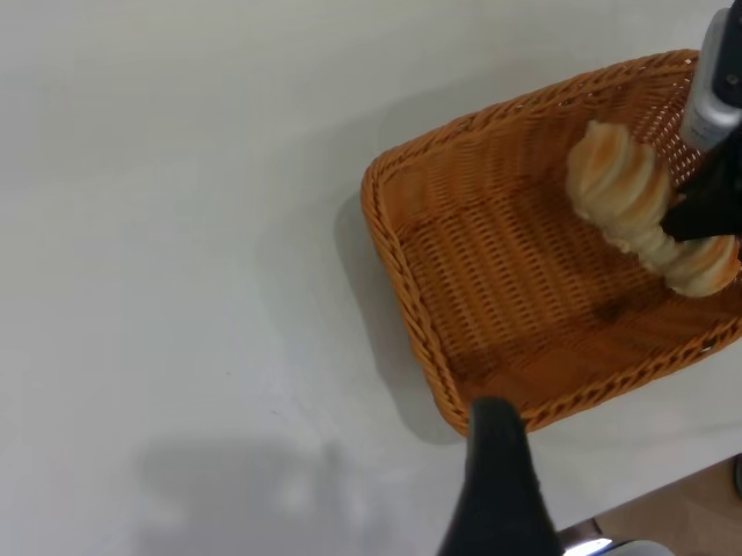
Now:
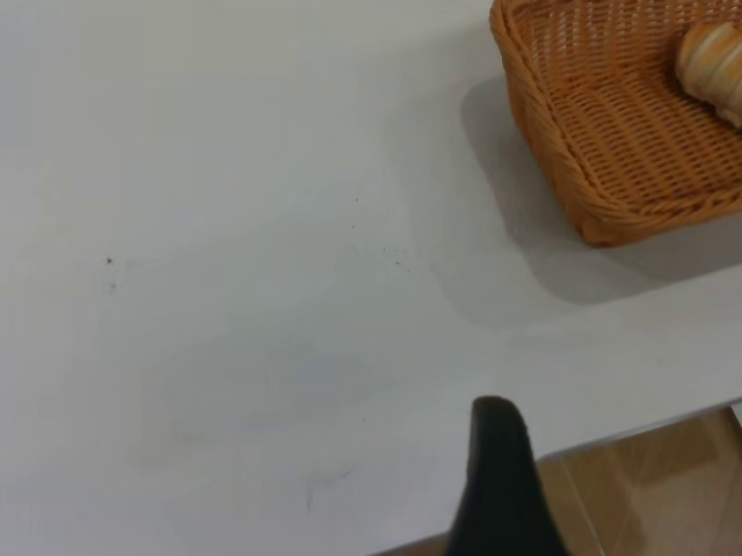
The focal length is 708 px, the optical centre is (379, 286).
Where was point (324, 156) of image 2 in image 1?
[194, 288]
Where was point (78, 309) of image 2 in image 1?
out of view
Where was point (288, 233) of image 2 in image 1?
[160, 382]
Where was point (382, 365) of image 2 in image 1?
[256, 522]
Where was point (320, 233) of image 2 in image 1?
[193, 380]
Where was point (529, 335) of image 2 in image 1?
[392, 479]
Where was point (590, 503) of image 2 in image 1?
hidden
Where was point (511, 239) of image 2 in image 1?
[380, 377]
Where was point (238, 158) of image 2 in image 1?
[101, 293]
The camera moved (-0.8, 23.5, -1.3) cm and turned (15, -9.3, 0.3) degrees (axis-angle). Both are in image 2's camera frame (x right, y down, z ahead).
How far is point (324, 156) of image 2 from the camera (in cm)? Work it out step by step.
In image 1: (194, 288)
Lens distortion: small
Corrected for the turn = (194, 288) rotated by (-15, 9.3, -0.3) degrees = (310, 476)
Disparity in y = 476 - 156 = 320 px
Pixels from centre = 476 - 286 = 190 px
Depth = (focal length * move down - pixels from centre * move ahead) / disparity = (708 * 23.5 - 190 * (-1.3)) / 320 = (16638 - (-247)) / 320 = 16885 / 320 = 52.8 cm
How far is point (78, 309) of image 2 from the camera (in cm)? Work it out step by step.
In image 1: out of view, so can't triangulate
Estimated depth ≈ 46.6 cm
